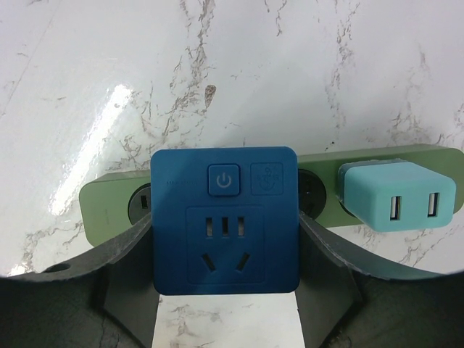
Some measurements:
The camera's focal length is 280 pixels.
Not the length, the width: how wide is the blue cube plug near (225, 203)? 6.0 cm
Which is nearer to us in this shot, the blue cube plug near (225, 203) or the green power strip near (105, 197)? the blue cube plug
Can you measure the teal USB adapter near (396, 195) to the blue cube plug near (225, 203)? 8.2 cm
